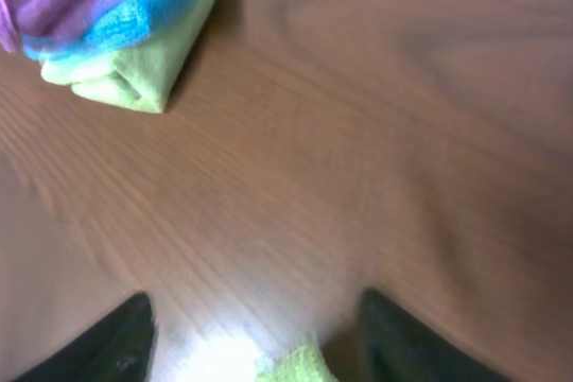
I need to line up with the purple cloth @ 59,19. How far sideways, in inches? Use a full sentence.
The TCP must translate sideways to align with the purple cloth @ 59,19, by 5.4 inches to the left.
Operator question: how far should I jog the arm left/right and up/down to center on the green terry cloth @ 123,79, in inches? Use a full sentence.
The horizontal and vertical correction to target the green terry cloth @ 123,79 is 4.2 inches to the left and 1.4 inches up.
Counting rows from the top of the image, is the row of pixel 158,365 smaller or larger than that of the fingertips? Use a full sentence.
The row number is larger for pixel 158,365.
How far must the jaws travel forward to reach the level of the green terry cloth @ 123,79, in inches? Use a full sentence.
The remaining forward travel before the fingers are even with the green terry cloth @ 123,79 is 8.9 inches.
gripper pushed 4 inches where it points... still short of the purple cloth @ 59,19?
yep
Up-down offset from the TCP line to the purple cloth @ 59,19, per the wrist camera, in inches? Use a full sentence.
In the wrist camera image, the vertical offset of the purple cloth @ 59,19 from the gripper's pointing line is 3.2 inches up.
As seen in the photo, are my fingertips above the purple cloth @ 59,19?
Nope.
